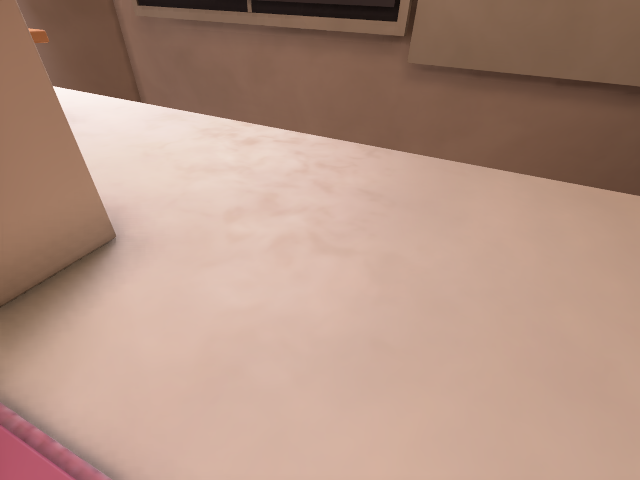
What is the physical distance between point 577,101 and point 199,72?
2004 millimetres

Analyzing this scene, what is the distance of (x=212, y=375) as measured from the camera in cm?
14.3

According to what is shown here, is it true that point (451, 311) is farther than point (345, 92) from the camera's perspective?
No

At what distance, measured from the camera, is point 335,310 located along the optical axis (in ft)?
0.575

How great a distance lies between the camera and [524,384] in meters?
0.145

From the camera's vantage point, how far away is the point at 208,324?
16.5cm

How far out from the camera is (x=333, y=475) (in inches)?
4.50

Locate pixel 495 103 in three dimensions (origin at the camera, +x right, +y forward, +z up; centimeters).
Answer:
(80.2, 145.7, 62.3)

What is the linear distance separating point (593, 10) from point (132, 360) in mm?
1677

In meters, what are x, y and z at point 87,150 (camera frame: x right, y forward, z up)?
(-0.246, 0.337, 0.095)

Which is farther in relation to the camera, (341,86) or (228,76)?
(228,76)

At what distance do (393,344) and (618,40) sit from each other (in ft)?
5.299

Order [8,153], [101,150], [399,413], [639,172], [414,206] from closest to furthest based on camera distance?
1. [399,413]
2. [8,153]
3. [414,206]
4. [101,150]
5. [639,172]

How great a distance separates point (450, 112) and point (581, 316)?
5.251 ft

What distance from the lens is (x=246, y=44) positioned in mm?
1779

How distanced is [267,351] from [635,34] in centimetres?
167.2

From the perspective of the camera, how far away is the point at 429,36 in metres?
1.357

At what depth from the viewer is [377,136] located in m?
1.759

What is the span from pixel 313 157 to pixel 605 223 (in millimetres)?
265

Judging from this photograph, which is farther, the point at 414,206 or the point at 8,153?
the point at 414,206

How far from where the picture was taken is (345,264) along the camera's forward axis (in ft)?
0.677

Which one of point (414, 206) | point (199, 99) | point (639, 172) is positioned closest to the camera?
point (414, 206)

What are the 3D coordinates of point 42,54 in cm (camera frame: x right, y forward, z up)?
(-150.0, 172.5, 100.3)
